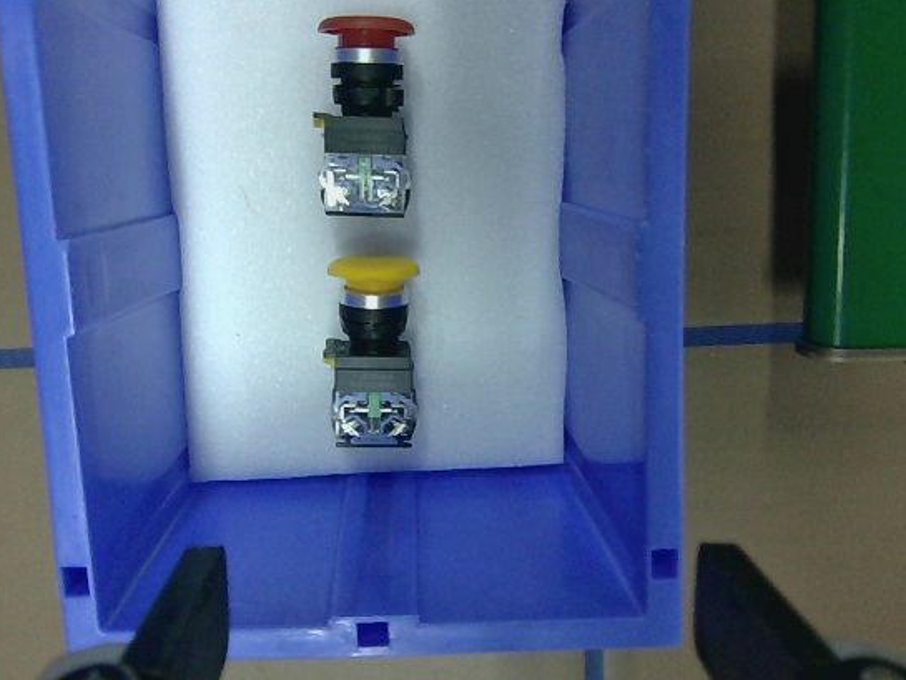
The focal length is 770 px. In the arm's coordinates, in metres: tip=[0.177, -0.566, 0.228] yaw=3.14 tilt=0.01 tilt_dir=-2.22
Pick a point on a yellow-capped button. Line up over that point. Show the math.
Yellow-capped button: at (368, 273)
Where the gripper would land: (436, 368)
Offset right in the picture ≈ -0.028 m
Offset up in the picture ≈ 0.046 m
Picture right, in the arm's axes = (cos(yaw), sin(yaw)) = (cos(3.14), sin(3.14)) = (-1.000, 0.002)
Picture up, in the arm's axes = (-sin(yaw), cos(yaw)) = (-0.002, -1.000)
Move = offset right * picture right + offset up * picture up = -0.028 * (-1.000, 0.002) + 0.046 * (-0.002, -1.000) = (0.028, -0.046) m
Goal = tip + move = (0.177, -0.566) + (0.028, -0.046) = (0.205, -0.612) m
Distance to move = sqrt(0.028^2 + (-0.046)^2) = 0.054 m
Lined up to begin with (within 0.02 m)? 0.054 >= 0.02, so no
